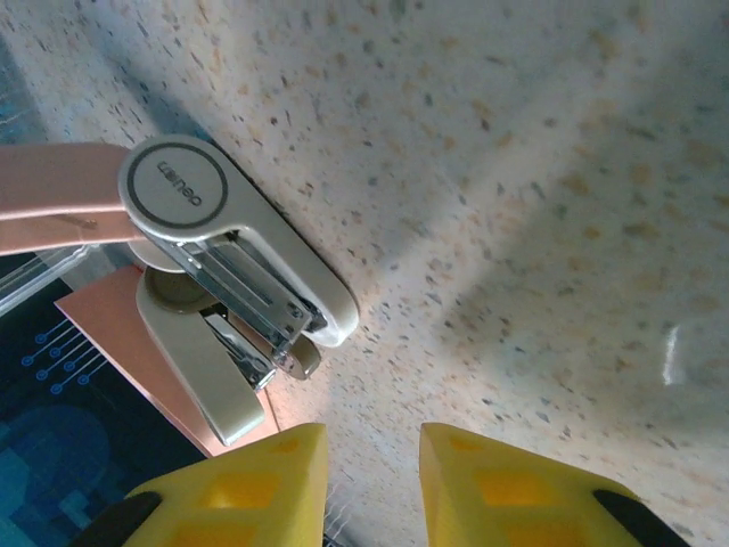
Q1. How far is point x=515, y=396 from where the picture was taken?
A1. 9.6 cm.

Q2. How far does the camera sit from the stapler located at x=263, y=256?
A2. 10.6 cm.

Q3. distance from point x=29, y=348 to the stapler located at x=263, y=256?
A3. 92.2 cm.

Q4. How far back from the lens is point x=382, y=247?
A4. 9.1 cm.

